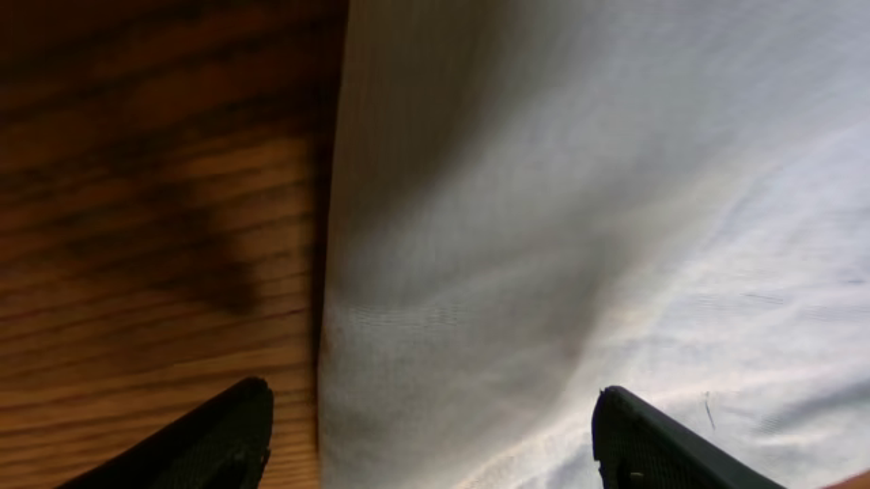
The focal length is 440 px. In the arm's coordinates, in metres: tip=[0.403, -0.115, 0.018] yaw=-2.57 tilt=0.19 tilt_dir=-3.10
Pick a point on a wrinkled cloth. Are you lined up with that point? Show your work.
Wrinkled cloth: pixel (600, 209)
Going straight down, the gripper lands at: (423, 355)
Offset right in the image ≈ 0.036 m
Offset up in the image ≈ 0.039 m
Image right, in the arm's axes = (cos(yaw), sin(yaw)) = (cos(-2.57), sin(-2.57)) = (-0.841, -0.541)
Image up, in the arm's axes = (-sin(yaw), cos(yaw)) = (0.541, -0.841)
Move = offset right · image right + offset up · image up = 0.036 · (-0.841, -0.541) + 0.039 · (0.541, -0.841) = (-0.009, -0.052) m
New position = tip + move = (0.403, -0.115) + (-0.009, -0.052) = (0.394, -0.167) m
Distance to move = √((-0.009)² + (-0.052)²) = 0.053 m
Lined up (within 0.02 m)? 0.053 ≥ 0.02, so no
